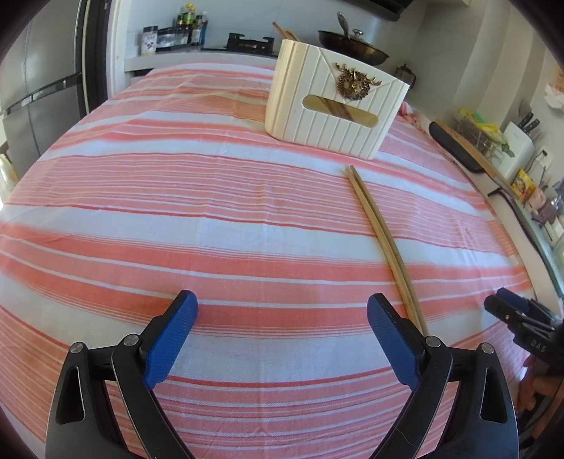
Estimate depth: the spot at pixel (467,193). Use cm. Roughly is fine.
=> 34
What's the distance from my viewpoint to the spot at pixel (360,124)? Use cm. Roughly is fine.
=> 24
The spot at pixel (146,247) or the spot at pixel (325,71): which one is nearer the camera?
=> spot at pixel (146,247)
